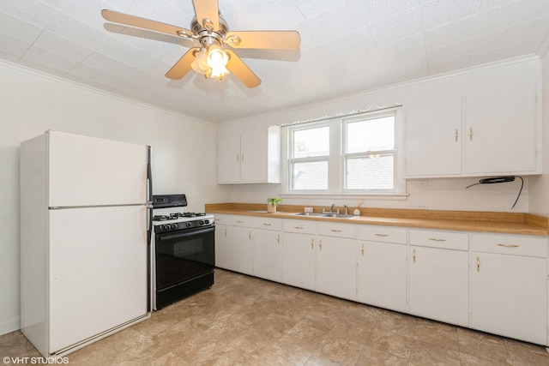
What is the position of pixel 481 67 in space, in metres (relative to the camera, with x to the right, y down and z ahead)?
(1.97, -1.10, 2.43)

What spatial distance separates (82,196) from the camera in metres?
2.07

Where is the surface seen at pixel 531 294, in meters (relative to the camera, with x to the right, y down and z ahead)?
(2.04, 0.89, 2.03)

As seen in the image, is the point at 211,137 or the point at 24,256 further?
the point at 211,137

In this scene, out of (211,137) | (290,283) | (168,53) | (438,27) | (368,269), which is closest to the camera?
(438,27)

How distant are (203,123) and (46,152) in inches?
101

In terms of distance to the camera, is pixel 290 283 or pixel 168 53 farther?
pixel 290 283

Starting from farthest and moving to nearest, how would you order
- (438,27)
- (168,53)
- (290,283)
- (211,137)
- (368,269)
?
(211,137) > (290,283) > (368,269) > (168,53) > (438,27)

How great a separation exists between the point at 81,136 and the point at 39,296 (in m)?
1.30

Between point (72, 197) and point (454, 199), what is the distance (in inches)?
143

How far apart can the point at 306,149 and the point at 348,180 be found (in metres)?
0.83

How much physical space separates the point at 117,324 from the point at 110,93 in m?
2.54

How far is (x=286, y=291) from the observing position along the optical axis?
3.15 metres

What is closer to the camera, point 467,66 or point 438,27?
point 438,27

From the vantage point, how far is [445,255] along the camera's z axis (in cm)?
233

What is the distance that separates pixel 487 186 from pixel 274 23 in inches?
103

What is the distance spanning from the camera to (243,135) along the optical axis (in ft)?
13.8

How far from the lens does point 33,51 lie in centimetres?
217

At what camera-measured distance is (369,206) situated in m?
3.31

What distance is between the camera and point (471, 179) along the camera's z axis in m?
2.70

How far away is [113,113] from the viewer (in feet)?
10.3

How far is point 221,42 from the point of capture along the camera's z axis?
5.12 ft

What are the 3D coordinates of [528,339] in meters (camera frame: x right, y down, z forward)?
(2.03, 1.25, 2.04)
